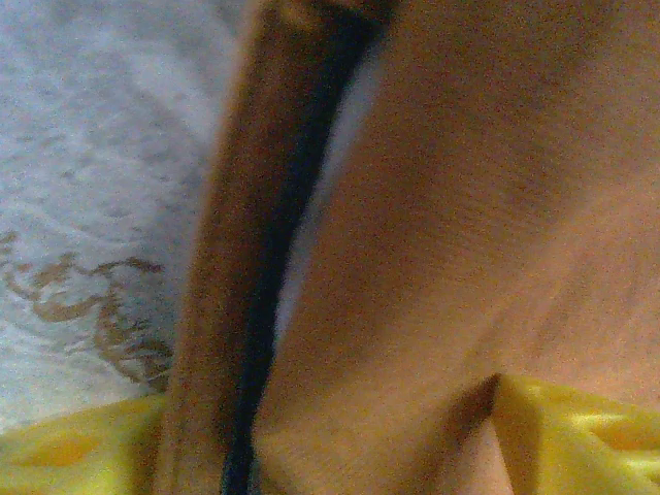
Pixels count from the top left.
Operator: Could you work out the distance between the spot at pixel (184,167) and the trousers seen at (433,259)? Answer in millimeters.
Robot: About 49 millimeters apart.
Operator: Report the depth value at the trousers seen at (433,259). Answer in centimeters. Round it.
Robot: Estimated at 8 centimeters.
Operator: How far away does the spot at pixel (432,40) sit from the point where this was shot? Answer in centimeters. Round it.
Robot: I'd say 7 centimeters.
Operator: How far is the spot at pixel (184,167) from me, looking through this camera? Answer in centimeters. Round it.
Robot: I'd say 7 centimeters.
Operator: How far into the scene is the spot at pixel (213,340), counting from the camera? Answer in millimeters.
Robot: Roughly 78 millimeters from the viewpoint.
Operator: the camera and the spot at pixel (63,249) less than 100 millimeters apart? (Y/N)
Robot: Y.
